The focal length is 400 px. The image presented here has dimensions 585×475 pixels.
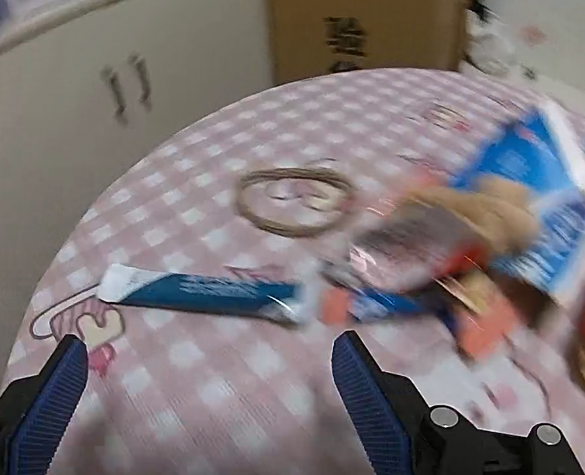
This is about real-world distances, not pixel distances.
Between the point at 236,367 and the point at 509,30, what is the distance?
5.275 ft

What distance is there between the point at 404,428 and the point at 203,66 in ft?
3.01

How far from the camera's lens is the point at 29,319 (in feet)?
0.55

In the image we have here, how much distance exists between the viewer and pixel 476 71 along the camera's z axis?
1.18m

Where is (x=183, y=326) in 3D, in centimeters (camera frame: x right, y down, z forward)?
(-4.8, 4.0, 17.2)

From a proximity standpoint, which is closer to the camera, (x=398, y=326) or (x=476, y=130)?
(x=398, y=326)

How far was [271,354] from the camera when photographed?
16.3 cm

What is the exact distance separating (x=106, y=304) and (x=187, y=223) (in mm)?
66

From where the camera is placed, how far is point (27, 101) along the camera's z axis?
1.683 ft

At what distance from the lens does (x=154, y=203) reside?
0.23 m

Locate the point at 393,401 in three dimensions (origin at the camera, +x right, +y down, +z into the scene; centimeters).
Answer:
(2.5, 3.7, 8.5)

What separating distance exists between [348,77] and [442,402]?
302 millimetres

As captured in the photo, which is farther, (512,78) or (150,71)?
(512,78)

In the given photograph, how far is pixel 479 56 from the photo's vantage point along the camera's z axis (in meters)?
1.17

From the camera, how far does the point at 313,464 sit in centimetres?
13.0

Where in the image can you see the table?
(209, 418)

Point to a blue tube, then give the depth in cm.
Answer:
(202, 291), 18.0 cm

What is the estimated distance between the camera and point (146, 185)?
245mm

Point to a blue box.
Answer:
[562, 226]

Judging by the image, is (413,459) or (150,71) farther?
(150,71)
